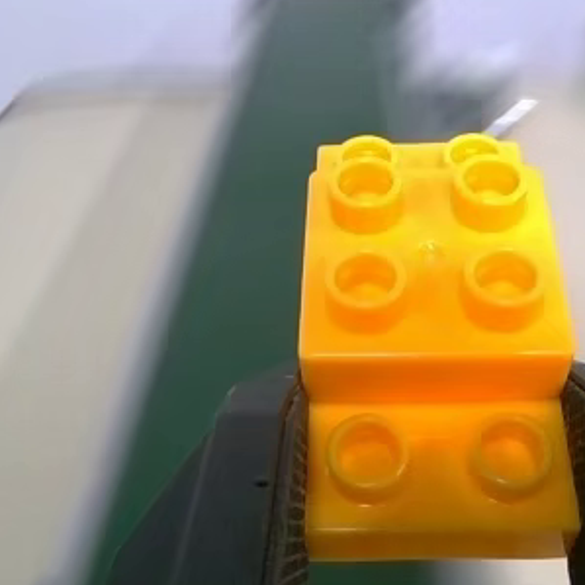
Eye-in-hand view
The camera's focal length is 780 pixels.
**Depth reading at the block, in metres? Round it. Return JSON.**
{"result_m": 0.09}

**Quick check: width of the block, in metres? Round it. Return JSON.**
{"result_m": 0.03}

